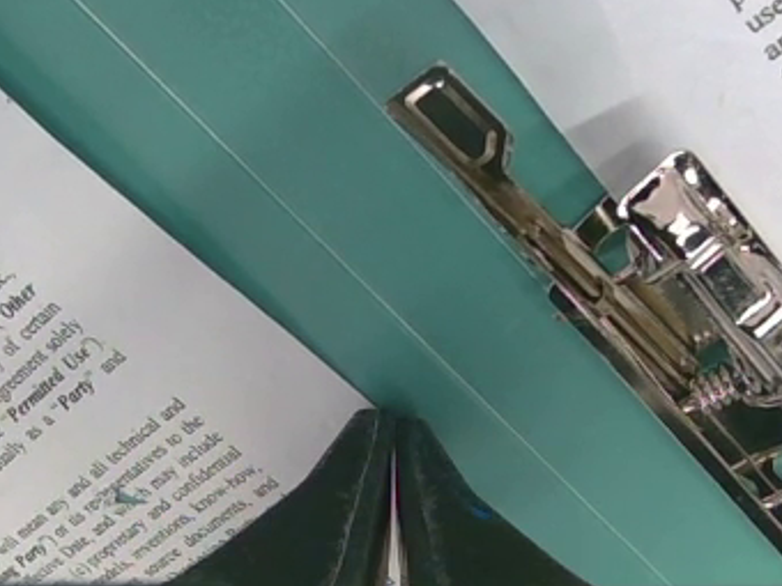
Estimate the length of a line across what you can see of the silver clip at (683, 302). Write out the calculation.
Physical size ~ 2.6 cm
Opposite edges: (615, 363), (758, 237)
Size in pixels = sqrt((758 - 615)**2 + (363 - 237)**2) = 191 px
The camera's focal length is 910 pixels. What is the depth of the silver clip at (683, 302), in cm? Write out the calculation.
Depth = focal length * physical size / size in pixels = 910 * 2.6 / 191 = 12.4 cm
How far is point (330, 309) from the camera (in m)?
0.140
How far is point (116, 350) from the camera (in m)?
0.150
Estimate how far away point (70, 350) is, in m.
0.151
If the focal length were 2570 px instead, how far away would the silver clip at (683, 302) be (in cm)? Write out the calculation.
Depth = focal length * physical size / size in pixels = 2570 * 2.6 / 191 = 35.0 cm
